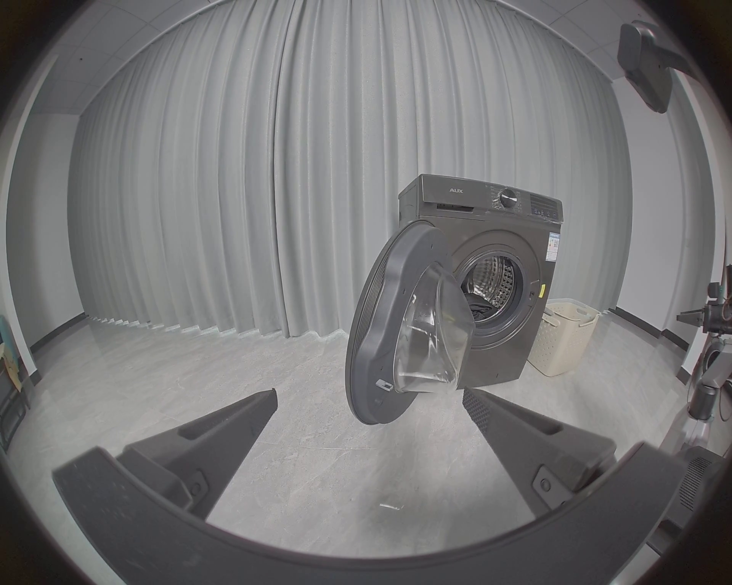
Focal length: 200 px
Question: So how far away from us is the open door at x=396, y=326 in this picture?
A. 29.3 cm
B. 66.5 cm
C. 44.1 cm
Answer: A

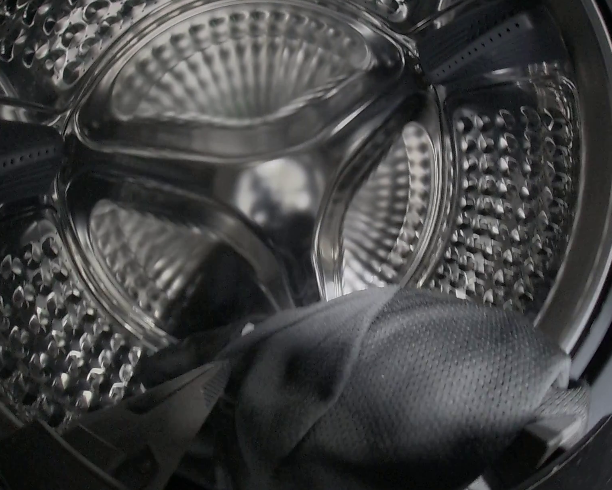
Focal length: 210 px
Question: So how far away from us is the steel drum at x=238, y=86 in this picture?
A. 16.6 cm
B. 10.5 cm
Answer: A

